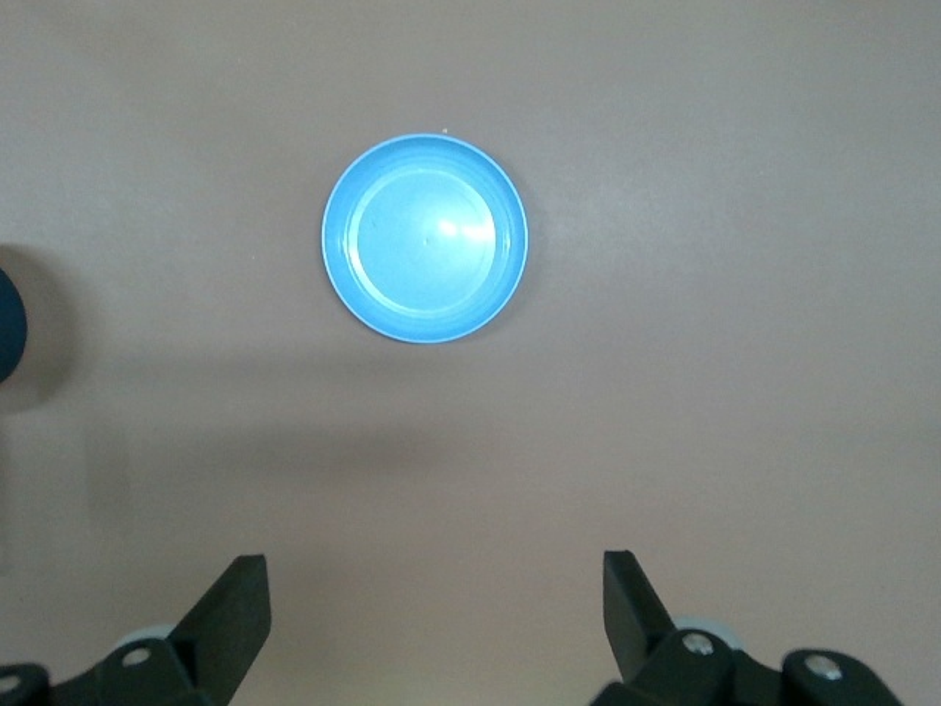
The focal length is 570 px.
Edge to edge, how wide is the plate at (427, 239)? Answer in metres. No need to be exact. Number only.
0.20

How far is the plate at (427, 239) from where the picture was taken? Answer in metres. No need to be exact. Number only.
0.56

